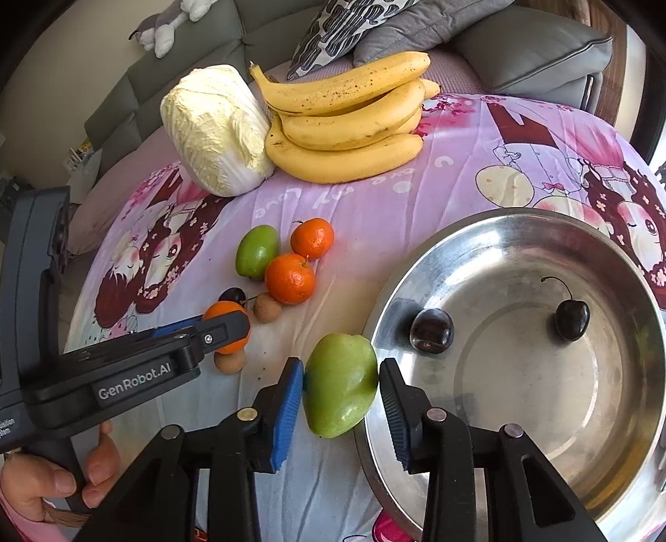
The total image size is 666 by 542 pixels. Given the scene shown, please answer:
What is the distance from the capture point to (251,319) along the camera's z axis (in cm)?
21.6

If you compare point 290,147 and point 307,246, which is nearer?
point 307,246

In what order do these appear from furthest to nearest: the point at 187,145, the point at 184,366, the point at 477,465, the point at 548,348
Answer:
the point at 187,145
the point at 548,348
the point at 184,366
the point at 477,465

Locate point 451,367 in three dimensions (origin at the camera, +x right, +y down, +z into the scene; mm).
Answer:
(77, 61, 149)

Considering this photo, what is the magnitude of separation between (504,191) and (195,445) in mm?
267

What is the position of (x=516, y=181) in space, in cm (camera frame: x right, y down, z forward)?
(17.0, -8.8, 19.4)

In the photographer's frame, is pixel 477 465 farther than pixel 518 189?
No

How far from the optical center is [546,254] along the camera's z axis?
0.15 m

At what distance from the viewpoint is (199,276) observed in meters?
0.27

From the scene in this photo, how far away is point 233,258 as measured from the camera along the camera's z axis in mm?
258

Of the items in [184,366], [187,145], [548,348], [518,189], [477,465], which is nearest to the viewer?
[477,465]

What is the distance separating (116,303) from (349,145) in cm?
40.7

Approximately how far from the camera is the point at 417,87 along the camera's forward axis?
0.720ft

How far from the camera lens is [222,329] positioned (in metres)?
0.14

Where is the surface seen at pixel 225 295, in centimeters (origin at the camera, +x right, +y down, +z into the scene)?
(-9.5, 2.0, 21.9)

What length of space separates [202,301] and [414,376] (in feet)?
0.69

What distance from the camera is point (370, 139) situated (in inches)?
9.27

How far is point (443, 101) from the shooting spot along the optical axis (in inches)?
11.98

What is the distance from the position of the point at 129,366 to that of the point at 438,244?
178 millimetres

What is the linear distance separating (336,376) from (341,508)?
0.11 m

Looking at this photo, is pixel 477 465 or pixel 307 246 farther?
pixel 307 246

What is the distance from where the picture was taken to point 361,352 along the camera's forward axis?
110mm

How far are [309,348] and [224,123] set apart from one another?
220mm
